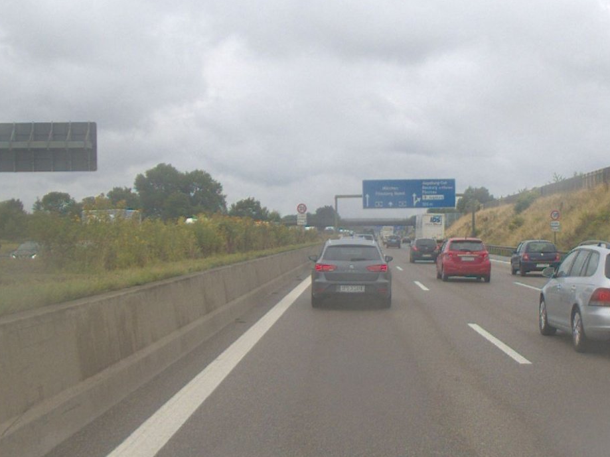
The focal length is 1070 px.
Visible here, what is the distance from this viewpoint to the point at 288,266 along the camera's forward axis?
3590cm

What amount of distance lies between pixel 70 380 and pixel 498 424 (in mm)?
3461

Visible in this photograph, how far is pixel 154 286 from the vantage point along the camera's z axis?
12.5 m

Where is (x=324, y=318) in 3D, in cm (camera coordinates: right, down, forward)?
(36, 158, 1969)

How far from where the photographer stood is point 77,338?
8761 mm

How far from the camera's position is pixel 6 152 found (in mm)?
68540

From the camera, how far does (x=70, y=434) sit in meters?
8.08

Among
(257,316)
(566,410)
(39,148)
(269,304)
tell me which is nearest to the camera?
(566,410)

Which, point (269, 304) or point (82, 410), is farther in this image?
point (269, 304)

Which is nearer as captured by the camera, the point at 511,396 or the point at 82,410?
the point at 82,410

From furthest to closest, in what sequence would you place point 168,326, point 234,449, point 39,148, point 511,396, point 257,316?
point 39,148, point 257,316, point 168,326, point 511,396, point 234,449

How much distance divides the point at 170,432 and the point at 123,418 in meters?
0.70

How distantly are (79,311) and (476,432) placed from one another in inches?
134

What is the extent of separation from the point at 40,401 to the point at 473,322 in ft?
40.3

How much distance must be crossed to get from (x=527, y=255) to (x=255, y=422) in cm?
3405

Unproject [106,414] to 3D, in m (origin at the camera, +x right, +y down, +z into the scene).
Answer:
(-1.66, 1.49, 9.13)

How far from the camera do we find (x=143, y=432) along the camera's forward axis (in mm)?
8431

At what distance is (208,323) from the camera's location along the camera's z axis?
15.8m

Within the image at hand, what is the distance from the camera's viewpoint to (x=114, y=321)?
10185 millimetres

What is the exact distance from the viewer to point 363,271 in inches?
831

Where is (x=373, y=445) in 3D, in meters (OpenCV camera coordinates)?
(0.50, 1.52, 7.84)

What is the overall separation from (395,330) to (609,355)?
4.87 metres
